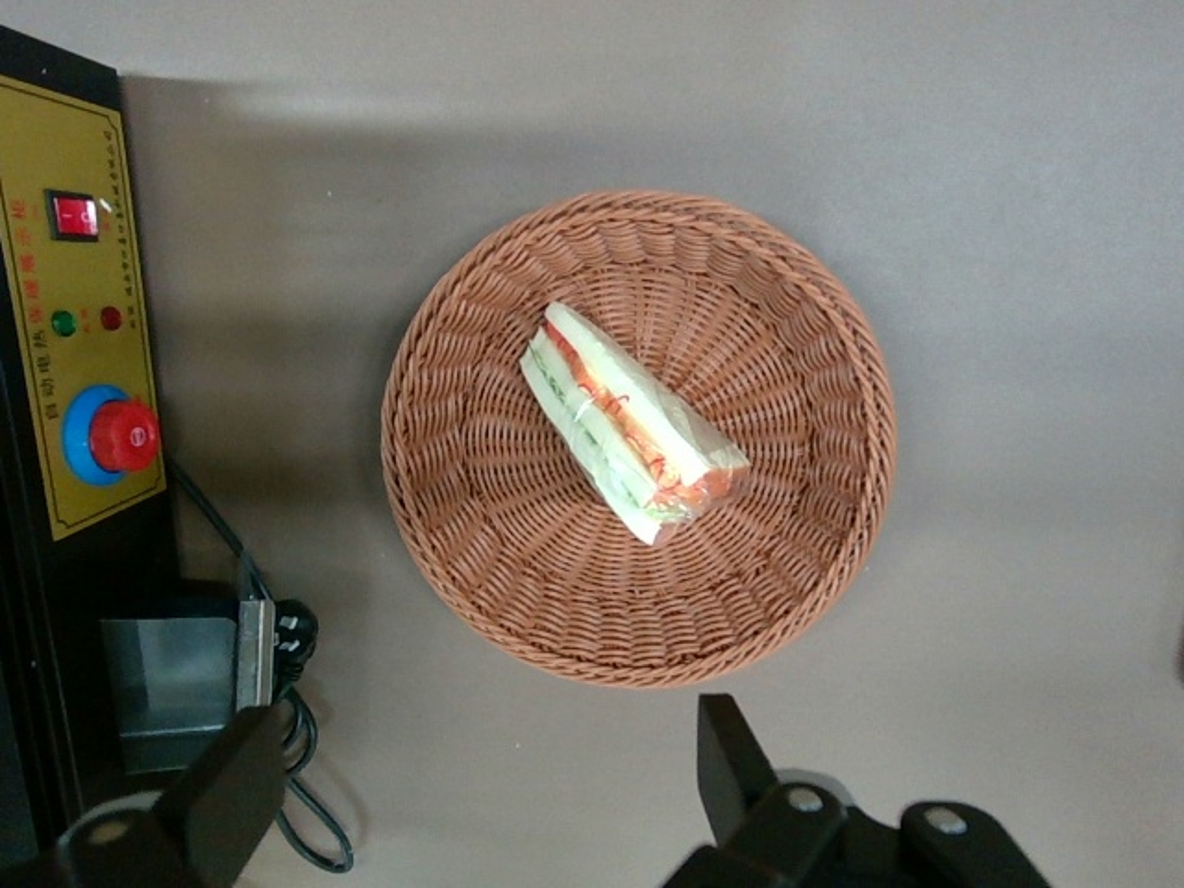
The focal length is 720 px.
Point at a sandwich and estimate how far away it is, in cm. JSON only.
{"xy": [629, 426], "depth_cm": 35.8}
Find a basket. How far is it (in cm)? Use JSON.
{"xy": [465, 537], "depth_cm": 45.9}
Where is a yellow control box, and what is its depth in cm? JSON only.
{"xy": [74, 315], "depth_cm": 37.9}
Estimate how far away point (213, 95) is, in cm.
42.6
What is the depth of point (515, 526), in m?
0.47
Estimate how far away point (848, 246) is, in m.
0.43
